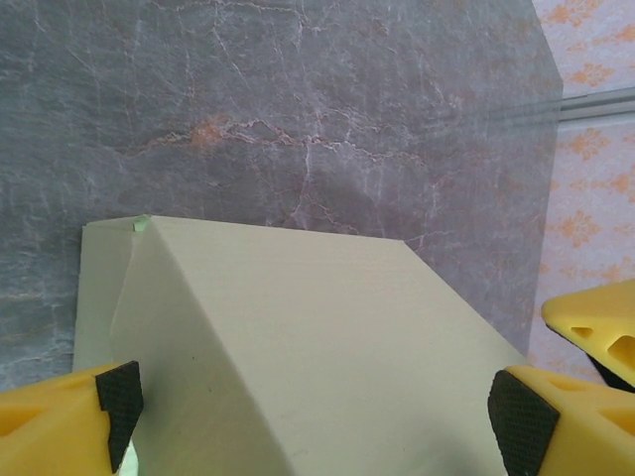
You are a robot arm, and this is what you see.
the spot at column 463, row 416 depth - 4.4 inches
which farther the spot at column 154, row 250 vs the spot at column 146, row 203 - the spot at column 146, row 203
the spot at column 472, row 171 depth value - 14.7 inches
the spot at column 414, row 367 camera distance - 4.7 inches
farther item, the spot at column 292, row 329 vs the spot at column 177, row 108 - the spot at column 177, row 108
